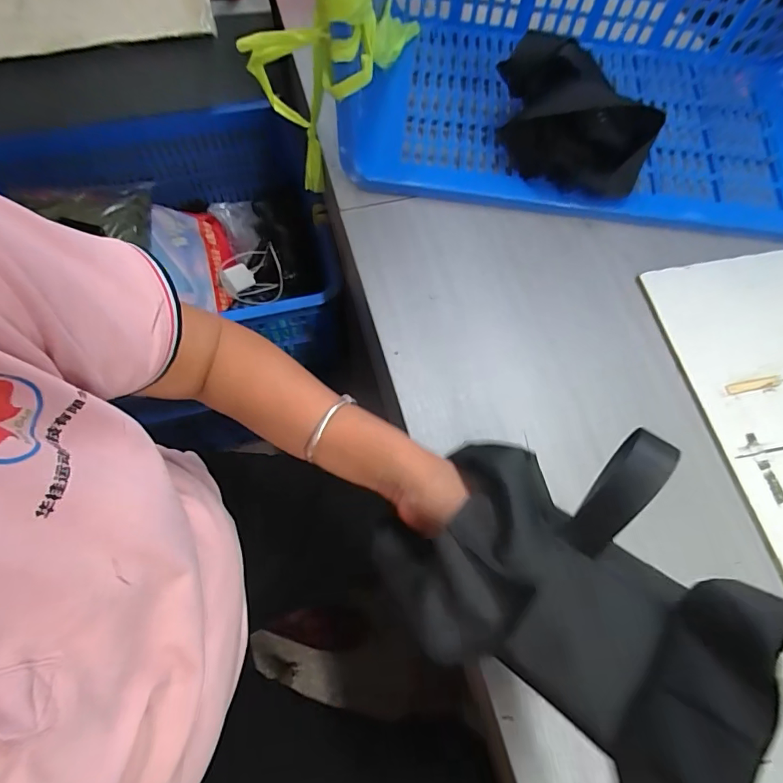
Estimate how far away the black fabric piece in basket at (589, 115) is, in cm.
54.4
